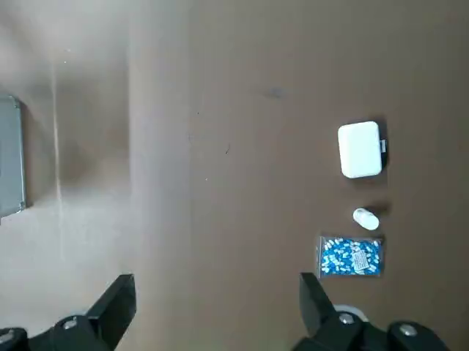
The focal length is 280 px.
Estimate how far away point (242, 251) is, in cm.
63.3
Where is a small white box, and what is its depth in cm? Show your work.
Position in the image: (359, 138)
Opposite edges: (357, 123), (363, 176)
Span in the image = √((363 − 357)² + (176 − 123)²) = 53 px
Actual span ≈ 10.7 cm
Distance from the camera = focal length × actual span / span in the image = 280 × 10.7 / 53 = 56.5 cm
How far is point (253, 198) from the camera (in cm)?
61.7
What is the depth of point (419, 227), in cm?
61.3
